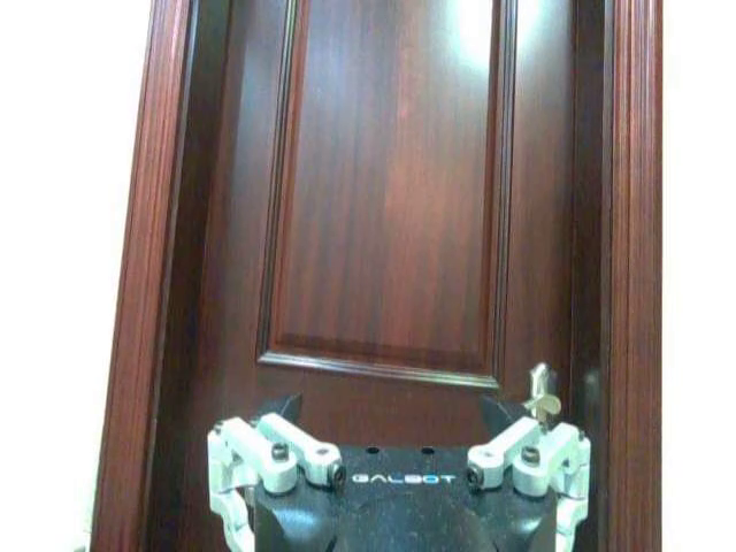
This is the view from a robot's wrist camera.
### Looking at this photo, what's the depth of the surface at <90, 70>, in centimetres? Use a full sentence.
Seen from the camera, the surface at <90, 70> lies at a depth of 63.9 centimetres.

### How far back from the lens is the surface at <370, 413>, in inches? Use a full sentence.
The estimated depth of the surface at <370, 413> from the camera is 25.8 inches.

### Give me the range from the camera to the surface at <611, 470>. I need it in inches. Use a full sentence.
Measured from the camera, the surface at <611, 470> is 20.8 inches away.

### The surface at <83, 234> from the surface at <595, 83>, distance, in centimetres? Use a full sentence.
The real-world distance between the surface at <83, 234> and the surface at <595, 83> is approximately 87.6 centimetres.

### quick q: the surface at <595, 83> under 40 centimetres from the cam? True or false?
False

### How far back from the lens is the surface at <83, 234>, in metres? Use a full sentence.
From the lens, the surface at <83, 234> is about 0.612 metres away.

